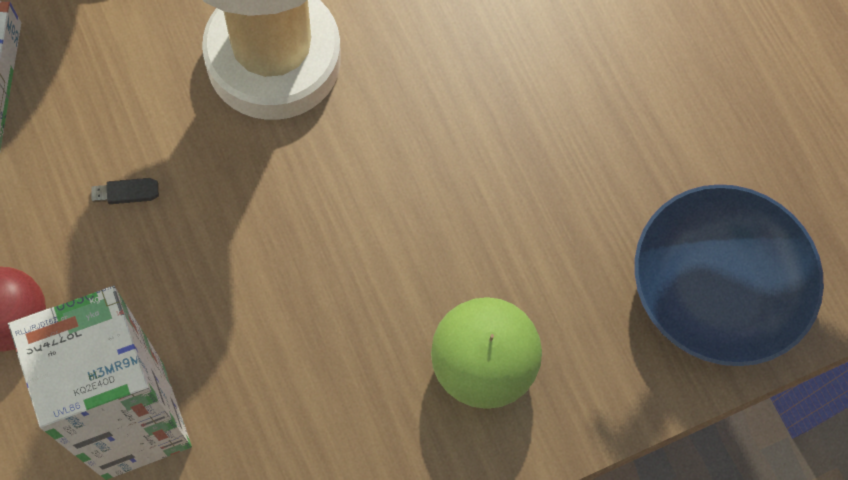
range to the box seen at (99,384) (inches):
29.5
distance between the bowl seen at (729,275) and the USB stick seen at (126,191) (inches):
18.7
the USB stick seen at (126,191) distance from lens (inches):
39.0
the bowl seen at (729,275) depth value (inches):
39.1
lens-to-point (153,190) distance (inches):
39.1
point (451,443) z distance from camera (inches):
37.2
